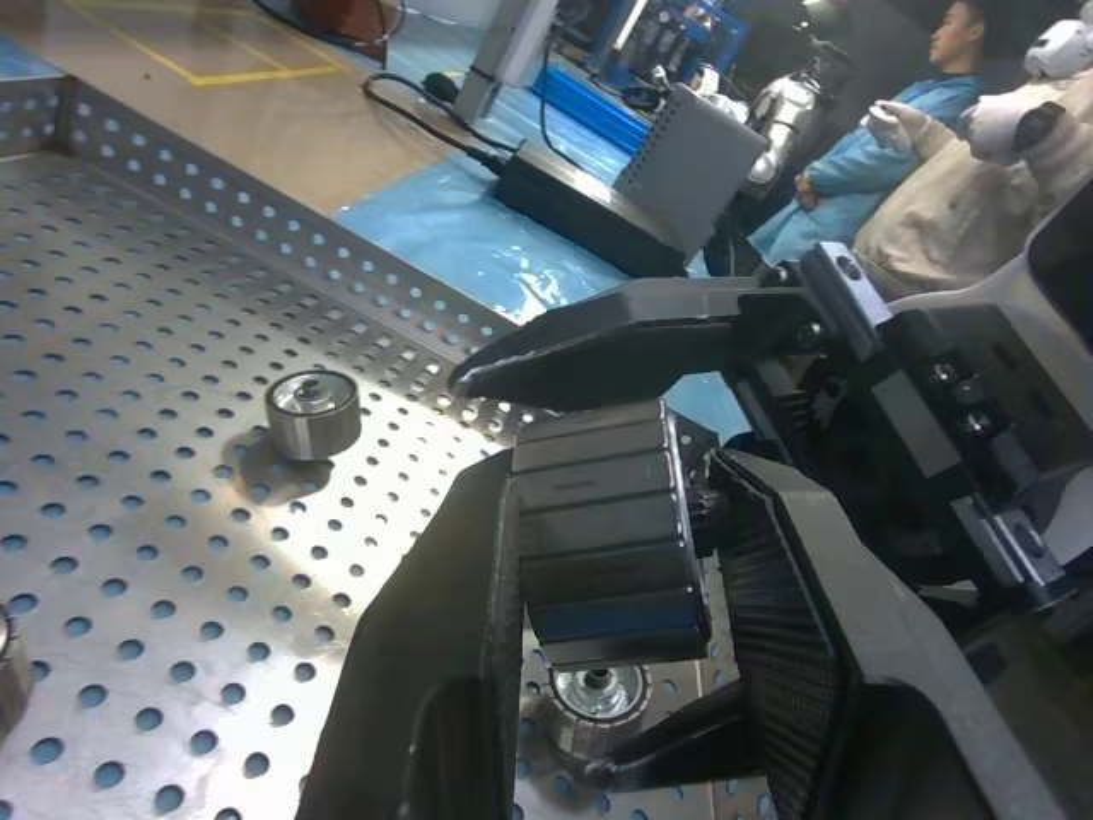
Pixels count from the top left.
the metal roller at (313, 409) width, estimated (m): 0.034
